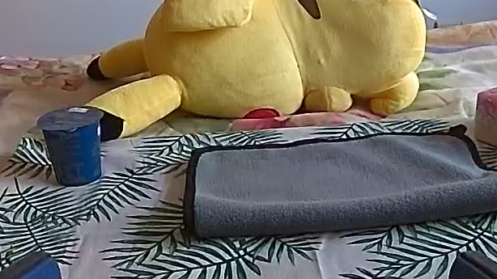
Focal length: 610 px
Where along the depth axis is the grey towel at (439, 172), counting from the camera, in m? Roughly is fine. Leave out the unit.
0.54
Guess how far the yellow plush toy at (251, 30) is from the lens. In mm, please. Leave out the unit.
758
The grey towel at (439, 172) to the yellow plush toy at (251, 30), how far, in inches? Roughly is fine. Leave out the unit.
13
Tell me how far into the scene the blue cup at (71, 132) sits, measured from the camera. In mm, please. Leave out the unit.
563
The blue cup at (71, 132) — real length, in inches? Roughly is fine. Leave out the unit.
3
